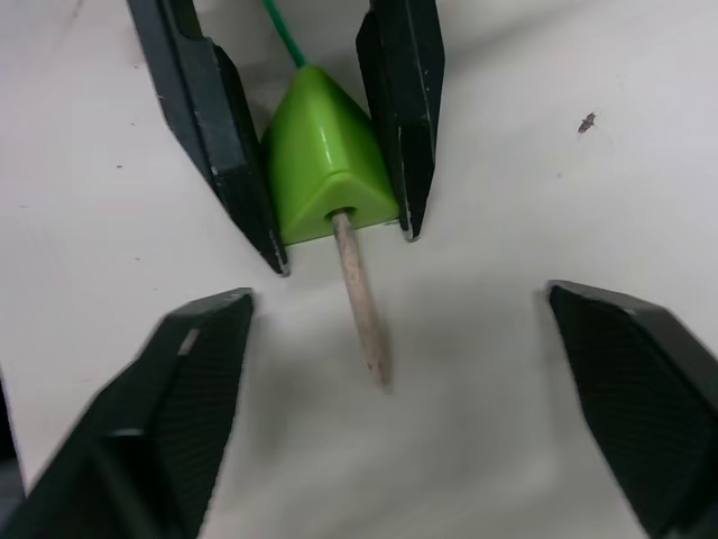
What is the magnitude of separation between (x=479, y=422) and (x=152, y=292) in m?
0.08

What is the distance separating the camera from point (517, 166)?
11.5 cm

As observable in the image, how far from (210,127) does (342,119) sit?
27 millimetres

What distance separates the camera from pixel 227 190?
90 millimetres

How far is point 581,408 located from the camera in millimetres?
87

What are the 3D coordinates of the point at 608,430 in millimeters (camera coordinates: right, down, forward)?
(45, 30, 78)

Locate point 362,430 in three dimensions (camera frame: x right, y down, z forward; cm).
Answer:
(0.1, 3.7, 9.8)

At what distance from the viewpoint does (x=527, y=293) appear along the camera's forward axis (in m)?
0.11

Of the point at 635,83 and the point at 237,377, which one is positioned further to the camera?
the point at 635,83

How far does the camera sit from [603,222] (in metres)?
0.11

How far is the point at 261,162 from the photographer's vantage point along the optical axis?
3.99 inches

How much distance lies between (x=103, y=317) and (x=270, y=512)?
0.200 ft

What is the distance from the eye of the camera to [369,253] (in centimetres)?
10.9

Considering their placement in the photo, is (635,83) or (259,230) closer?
(259,230)

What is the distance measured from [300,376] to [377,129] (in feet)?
0.20

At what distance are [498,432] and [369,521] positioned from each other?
3.4cm

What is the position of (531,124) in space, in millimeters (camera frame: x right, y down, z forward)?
(47, -39, 119)

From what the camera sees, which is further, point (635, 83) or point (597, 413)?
point (635, 83)

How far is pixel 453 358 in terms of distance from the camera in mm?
102

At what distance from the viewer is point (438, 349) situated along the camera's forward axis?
0.10m

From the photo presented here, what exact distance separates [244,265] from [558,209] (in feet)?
0.27
